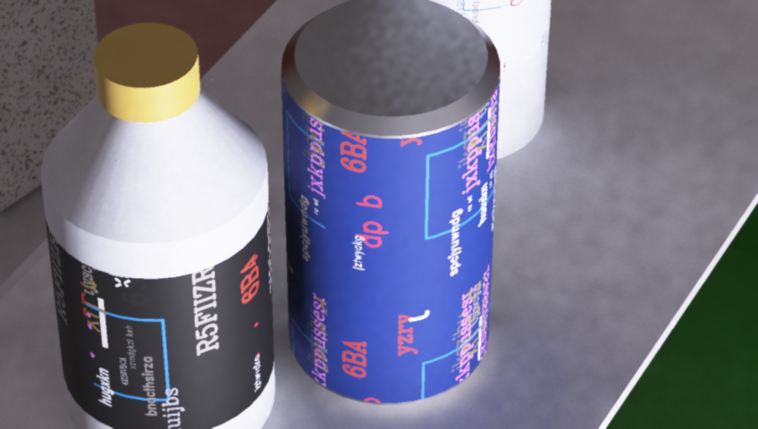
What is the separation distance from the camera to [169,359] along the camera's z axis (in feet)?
2.521

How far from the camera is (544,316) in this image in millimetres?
853

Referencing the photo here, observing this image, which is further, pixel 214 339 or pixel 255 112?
pixel 255 112

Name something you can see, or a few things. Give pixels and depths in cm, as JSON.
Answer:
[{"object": "can", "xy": [390, 197], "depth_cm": 75.6}]

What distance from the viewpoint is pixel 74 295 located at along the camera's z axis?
76.4 cm

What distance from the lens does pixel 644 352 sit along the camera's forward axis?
2.757ft

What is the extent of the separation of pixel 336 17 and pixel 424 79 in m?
0.039

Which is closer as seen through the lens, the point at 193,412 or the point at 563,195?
the point at 193,412

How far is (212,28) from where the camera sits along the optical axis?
282.6 cm

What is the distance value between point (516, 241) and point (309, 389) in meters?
0.099

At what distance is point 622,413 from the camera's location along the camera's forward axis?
3.228 ft

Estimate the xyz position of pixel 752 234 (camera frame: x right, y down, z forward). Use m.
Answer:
(0.153, 0.008, 1.043)

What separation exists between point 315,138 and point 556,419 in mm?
134

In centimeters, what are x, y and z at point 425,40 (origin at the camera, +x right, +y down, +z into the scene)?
(1.4, -5.2, 76.6)

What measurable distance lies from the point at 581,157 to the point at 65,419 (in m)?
0.216

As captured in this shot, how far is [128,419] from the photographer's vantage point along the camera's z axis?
0.788 m

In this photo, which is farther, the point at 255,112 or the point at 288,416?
the point at 255,112

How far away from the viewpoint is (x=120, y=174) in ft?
2.411
